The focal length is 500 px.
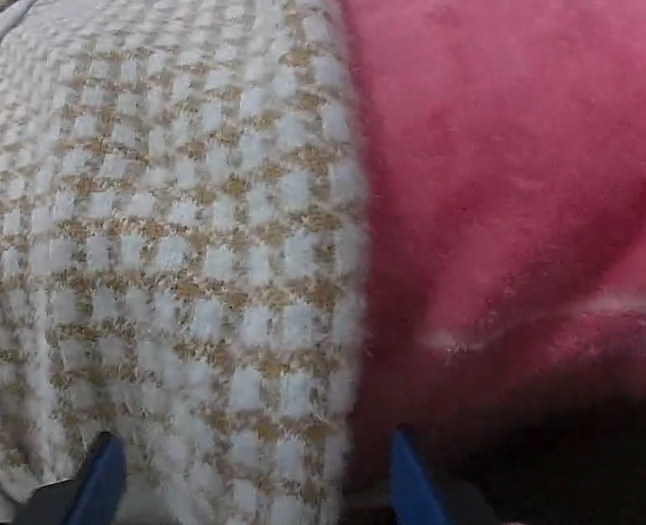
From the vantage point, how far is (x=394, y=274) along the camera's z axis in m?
0.11

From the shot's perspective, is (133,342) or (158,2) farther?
(158,2)

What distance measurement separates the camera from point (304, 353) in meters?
0.10

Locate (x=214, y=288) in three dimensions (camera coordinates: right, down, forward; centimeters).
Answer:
(-2.4, 0.6, 11.1)

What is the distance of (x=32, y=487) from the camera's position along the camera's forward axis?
0.469ft

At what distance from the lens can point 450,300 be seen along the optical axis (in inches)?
4.26

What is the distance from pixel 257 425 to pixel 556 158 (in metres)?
0.09

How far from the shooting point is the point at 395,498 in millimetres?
99

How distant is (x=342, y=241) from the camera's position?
102 millimetres

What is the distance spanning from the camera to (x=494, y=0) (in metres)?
0.13

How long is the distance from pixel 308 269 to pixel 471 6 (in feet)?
0.32

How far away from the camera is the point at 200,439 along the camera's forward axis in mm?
108

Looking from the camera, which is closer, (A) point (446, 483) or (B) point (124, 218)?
(A) point (446, 483)

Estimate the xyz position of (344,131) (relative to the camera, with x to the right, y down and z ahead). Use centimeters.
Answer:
(0.5, -2.9, 10.8)

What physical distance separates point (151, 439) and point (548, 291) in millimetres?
106

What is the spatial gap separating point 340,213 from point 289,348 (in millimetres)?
30

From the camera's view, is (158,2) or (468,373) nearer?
(468,373)
